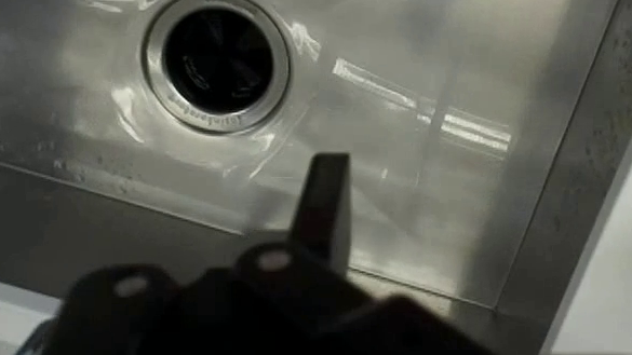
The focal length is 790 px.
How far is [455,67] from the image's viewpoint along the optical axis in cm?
60.5

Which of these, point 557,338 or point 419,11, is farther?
point 419,11

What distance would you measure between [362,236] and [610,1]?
28.0cm

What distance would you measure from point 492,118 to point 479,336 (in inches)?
7.47

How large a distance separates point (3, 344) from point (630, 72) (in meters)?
0.44

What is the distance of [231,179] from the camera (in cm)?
67.4

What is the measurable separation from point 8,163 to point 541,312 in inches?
17.64

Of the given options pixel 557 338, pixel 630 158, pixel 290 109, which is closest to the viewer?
pixel 630 158

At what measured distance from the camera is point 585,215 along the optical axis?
50.1cm

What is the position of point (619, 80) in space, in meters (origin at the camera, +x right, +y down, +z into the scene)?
(0.203, -0.064, 0.507)

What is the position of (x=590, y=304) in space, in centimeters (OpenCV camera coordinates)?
(17.1, 8.0, 48.6)

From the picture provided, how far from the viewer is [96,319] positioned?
0.11 meters

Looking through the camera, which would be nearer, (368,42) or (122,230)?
(368,42)

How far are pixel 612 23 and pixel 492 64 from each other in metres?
0.10

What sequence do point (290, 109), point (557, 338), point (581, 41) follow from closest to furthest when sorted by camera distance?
point (557, 338) < point (581, 41) < point (290, 109)

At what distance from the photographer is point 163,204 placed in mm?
691

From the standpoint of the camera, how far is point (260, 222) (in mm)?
686

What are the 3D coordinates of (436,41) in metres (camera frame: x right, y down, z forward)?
(0.094, -0.105, 0.599)

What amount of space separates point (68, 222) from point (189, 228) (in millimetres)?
94

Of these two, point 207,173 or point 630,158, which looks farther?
point 207,173

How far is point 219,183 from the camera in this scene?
0.68 m

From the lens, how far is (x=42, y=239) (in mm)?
636

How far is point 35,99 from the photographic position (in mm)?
667
